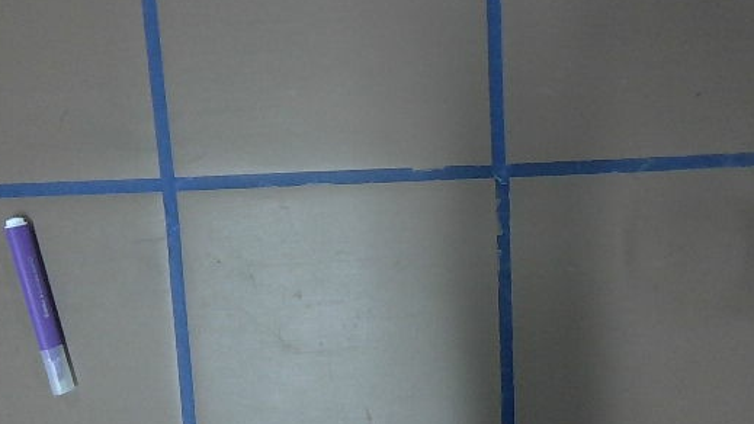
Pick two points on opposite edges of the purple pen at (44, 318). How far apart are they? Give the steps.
Real size ≈ 13.4 cm
Endpoints: (15, 218), (66, 392)
Size in the image = √((66 - 15)² + (392 - 218)²) = 181 px
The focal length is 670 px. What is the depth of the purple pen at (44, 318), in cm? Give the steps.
Depth = focal length · real size / size in the image = 670 · 13.4 / 181 = 49.6 cm
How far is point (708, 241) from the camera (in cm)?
49.3
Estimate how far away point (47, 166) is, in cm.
48.4
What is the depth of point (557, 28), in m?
0.472
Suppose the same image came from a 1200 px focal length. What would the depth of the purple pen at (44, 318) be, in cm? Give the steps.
Depth = focal length · real size / size in the image = 1200 · 13.4 / 181 = 88.8 cm
